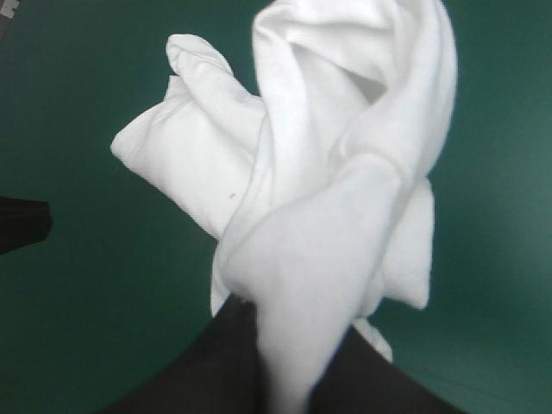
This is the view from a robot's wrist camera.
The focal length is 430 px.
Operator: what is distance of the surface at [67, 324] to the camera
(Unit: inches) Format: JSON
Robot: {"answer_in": 17.1}
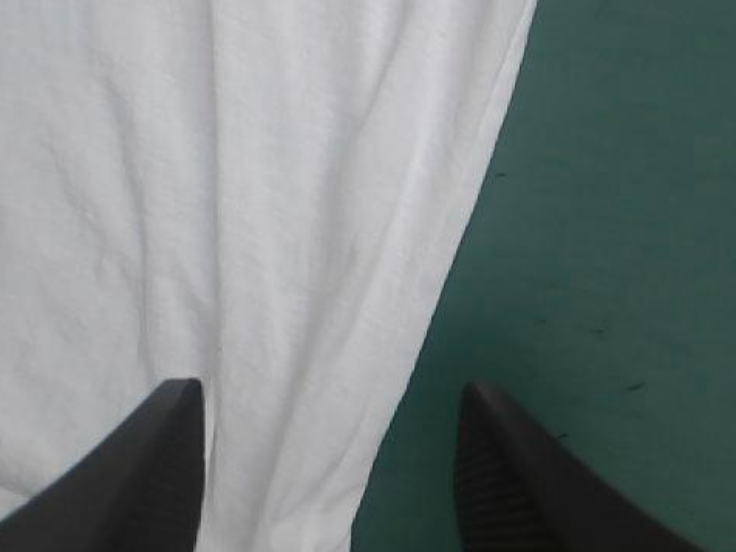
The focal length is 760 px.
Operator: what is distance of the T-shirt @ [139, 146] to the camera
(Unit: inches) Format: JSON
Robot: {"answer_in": 12.3}
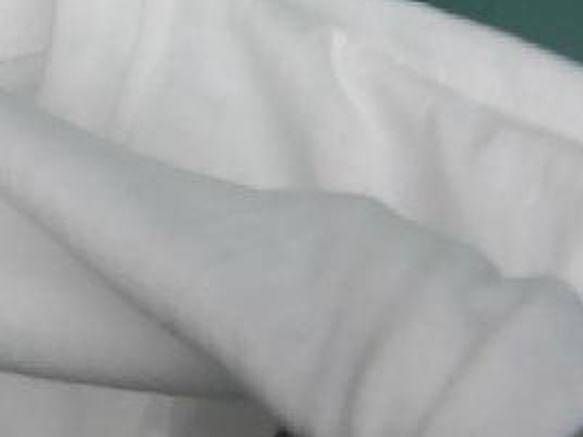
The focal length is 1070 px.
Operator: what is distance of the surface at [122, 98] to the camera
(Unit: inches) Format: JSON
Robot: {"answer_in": 7.6}
